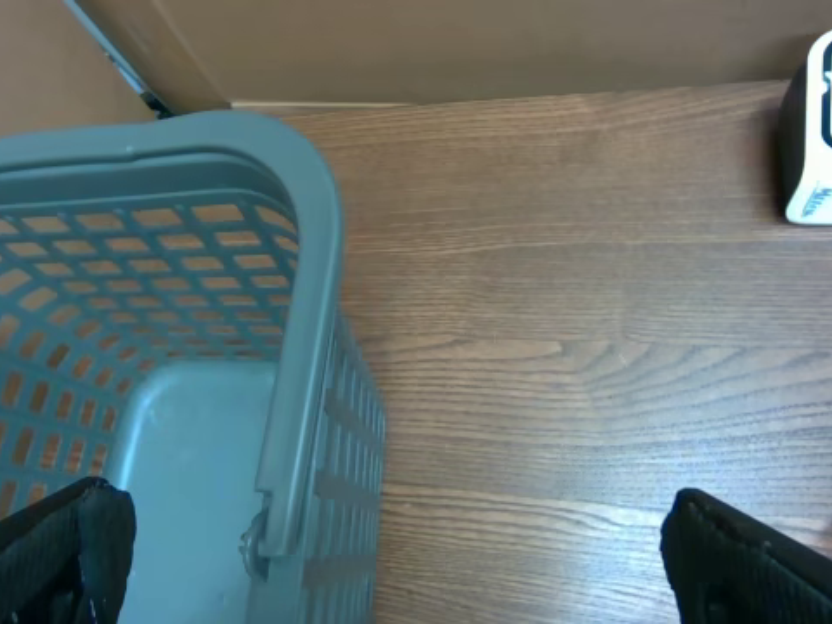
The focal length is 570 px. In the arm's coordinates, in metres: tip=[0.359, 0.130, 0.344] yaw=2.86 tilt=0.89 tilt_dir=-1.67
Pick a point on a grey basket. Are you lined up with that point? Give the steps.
Grey basket: pixel (91, 328)
Where the gripper would land if it went straight down: (492, 553)
Gap right in the image ~ -0.282 m
Gap up in the image ~ 0.150 m
Image right, in the arm's axes = (cos(yaw), sin(yaw)) = (cos(2.86), sin(2.86)) = (-0.961, 0.278)
Image up, in the arm's axes = (-sin(yaw), cos(yaw)) = (-0.278, -0.961)
Move = gap right * image right + gap up * image up = -0.282 * (-0.961, 0.278) + 0.150 * (-0.278, -0.961) = (0.229, -0.223) m
Target = tip + move = (0.359, 0.130) + (0.229, -0.223) = (0.588, -0.093) m
Distance to move = sqrt(0.229**2 + (-0.223)**2) = 0.320 m
Lined up (within 0.02 m)? 0.320 >= 0.02, so no
